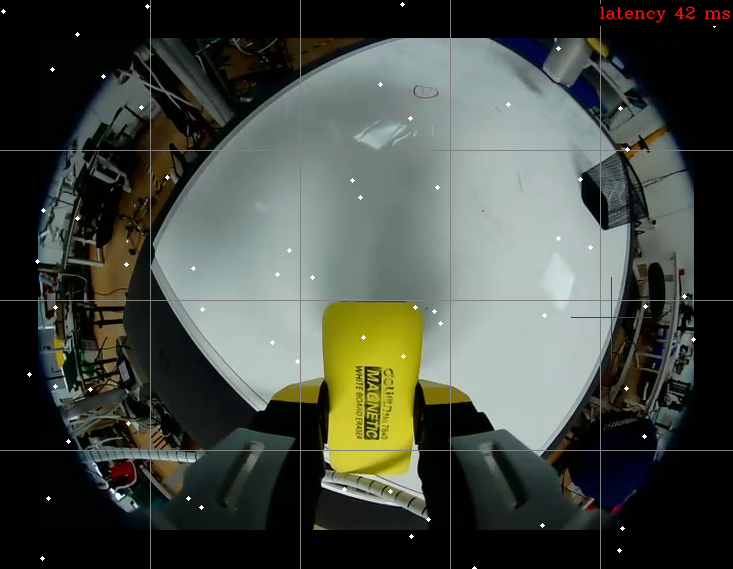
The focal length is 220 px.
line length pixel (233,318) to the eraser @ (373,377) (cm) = 15
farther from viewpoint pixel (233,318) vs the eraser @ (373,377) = pixel (233,318)
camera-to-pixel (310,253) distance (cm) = 17
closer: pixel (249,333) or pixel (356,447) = pixel (356,447)
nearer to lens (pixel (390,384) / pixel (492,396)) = pixel (390,384)
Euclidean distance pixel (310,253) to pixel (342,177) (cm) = 7
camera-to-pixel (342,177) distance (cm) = 17
